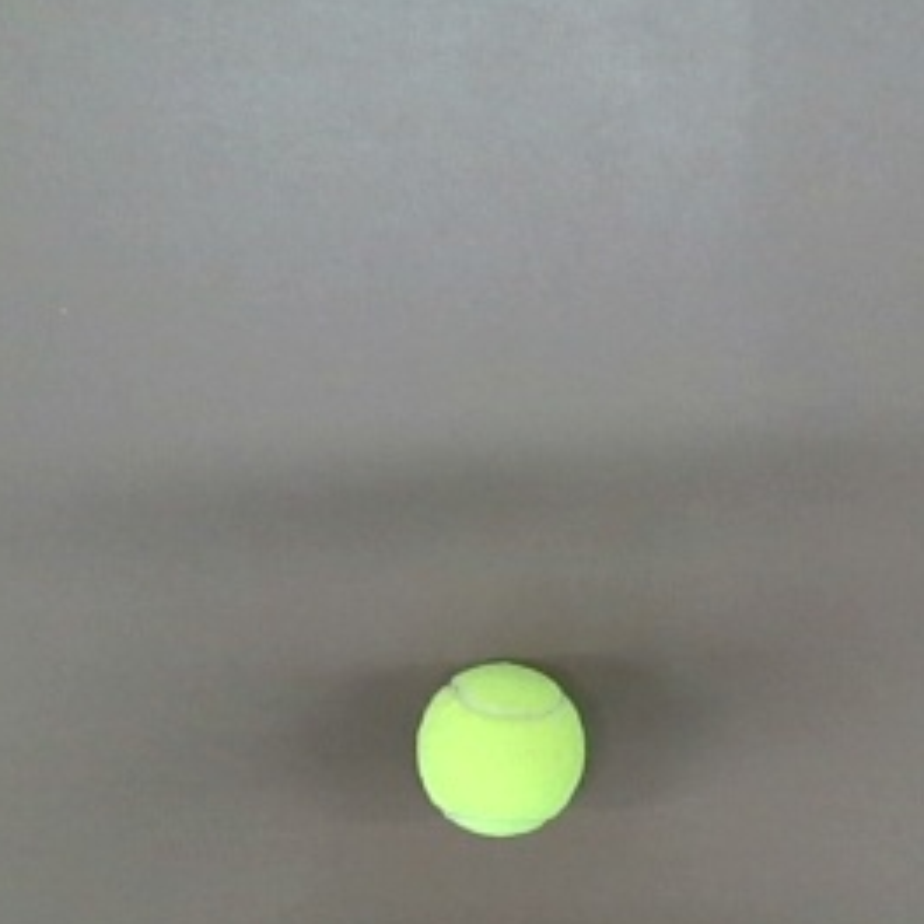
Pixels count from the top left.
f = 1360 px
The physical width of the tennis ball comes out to 2.3 inches.
